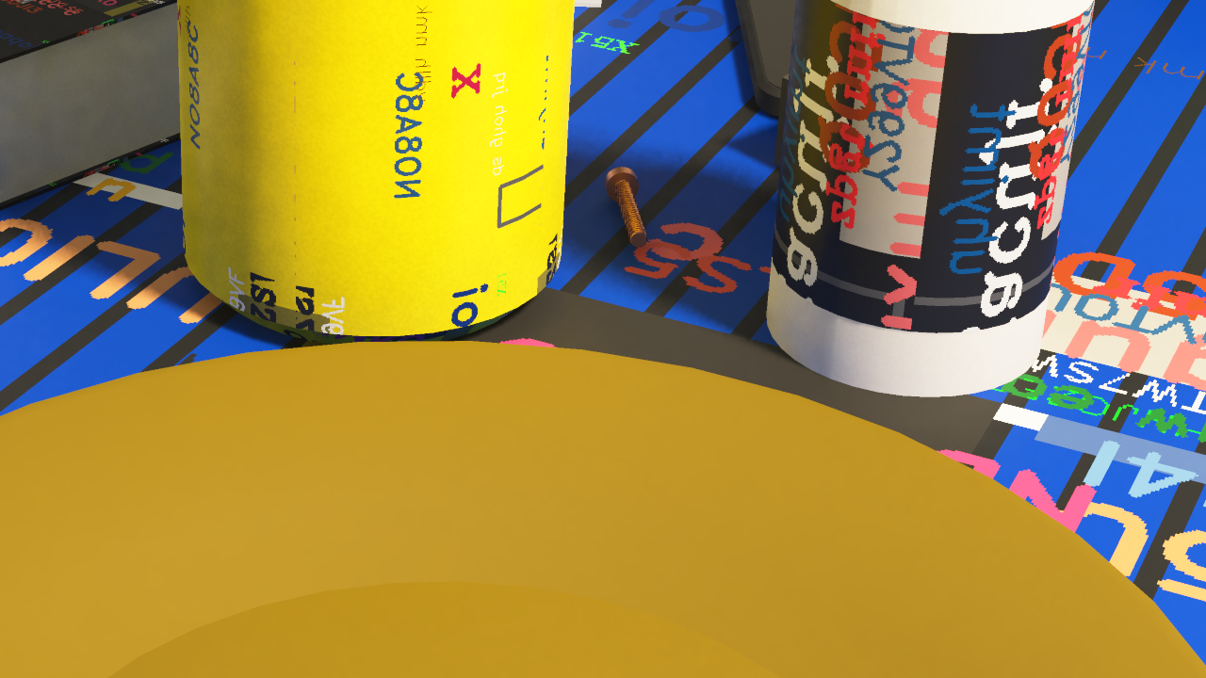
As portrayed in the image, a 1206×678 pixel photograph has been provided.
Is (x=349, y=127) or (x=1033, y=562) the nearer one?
(x=1033, y=562)

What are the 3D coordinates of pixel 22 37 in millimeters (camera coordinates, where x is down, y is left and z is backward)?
(-67, 128, -584)

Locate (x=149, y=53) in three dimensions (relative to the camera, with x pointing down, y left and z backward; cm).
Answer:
(-6.6, 10.5, -61.0)

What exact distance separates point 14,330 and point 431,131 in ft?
0.33

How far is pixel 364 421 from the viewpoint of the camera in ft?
1.59

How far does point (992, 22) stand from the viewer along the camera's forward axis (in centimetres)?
49.9

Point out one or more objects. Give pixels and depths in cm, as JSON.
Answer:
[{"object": "bolt", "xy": [625, 195], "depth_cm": 60.0}]

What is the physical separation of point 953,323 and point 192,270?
0.521ft

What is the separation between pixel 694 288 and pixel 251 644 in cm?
16.4

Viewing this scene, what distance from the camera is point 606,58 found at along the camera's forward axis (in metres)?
0.68

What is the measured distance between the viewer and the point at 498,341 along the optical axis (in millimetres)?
549

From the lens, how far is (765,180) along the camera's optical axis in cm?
62.4

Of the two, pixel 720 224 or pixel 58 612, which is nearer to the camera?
pixel 58 612

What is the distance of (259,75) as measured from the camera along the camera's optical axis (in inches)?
20.23

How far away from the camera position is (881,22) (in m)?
0.50

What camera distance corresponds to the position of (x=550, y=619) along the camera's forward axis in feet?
1.50

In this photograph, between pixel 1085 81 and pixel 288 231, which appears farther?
pixel 1085 81

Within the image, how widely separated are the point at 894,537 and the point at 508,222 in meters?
0.12
